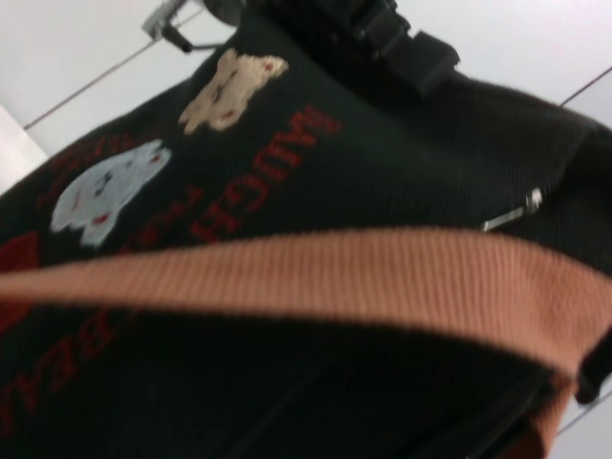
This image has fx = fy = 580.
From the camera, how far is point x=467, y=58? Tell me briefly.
Somewhere near 76.8 centimetres.

